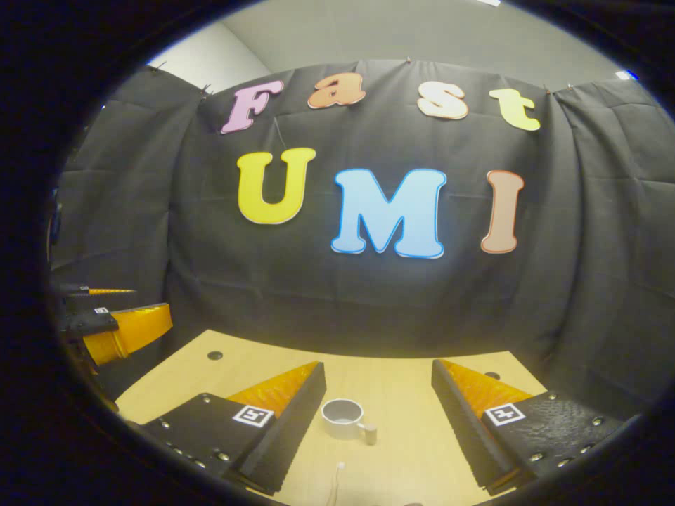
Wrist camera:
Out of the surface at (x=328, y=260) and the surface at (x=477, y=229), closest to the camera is the surface at (x=477, y=229).
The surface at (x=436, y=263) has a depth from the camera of 0.666m.
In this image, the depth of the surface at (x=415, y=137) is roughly 0.576m.
